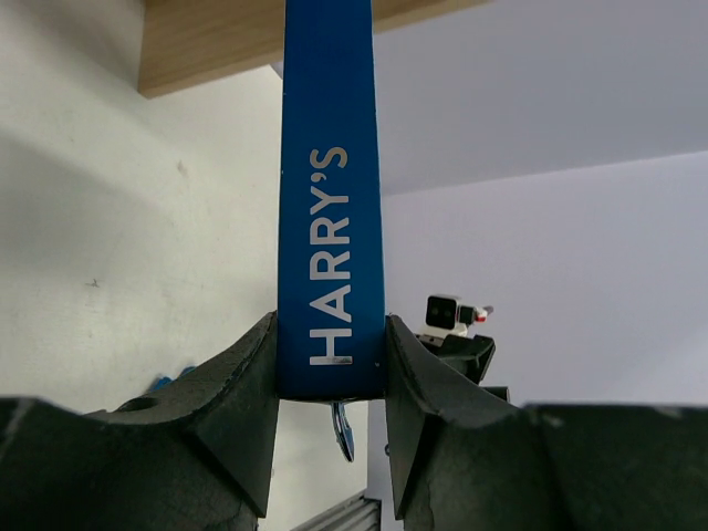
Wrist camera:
How far into the scene is the spot at pixel (113, 345), counting from the camera in centimetres?
39.3 cm, roughly.
How far from the camera would you say the spot at pixel (530, 331) is in centimetres?
It's about 93.8 cm away.
How far away does the spot at pixel (387, 261) sit from the point where this was shot in centimetres?
I'd say 110.6 cm.
Estimate, in the real 3D scene, the distance from the spot at pixel (113, 345) to the spot at pixel (602, 172). Report lengths in centimetres.
Roughly 99.9 cm in a straight line.
Report the depth difference of the spot at pixel (611, 320) with respect to the spot at pixel (539, 49). Report lengths in centimetres.
My estimate is 23.9 cm.
